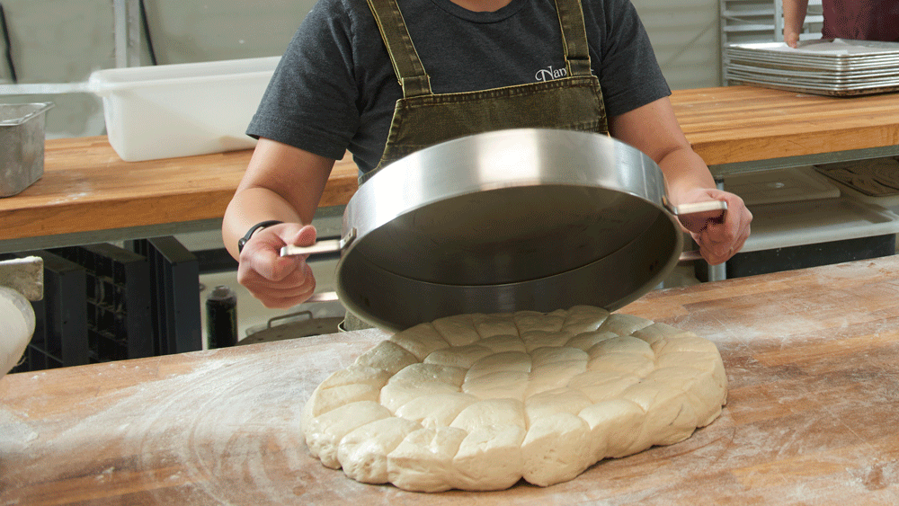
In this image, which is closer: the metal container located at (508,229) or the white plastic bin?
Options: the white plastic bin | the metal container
the metal container
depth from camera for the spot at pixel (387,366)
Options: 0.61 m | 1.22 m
1.22 m
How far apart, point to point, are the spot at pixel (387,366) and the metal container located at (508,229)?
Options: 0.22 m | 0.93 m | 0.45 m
0.22 m
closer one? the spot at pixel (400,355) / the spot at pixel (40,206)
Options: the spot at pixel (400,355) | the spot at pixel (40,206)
the spot at pixel (400,355)
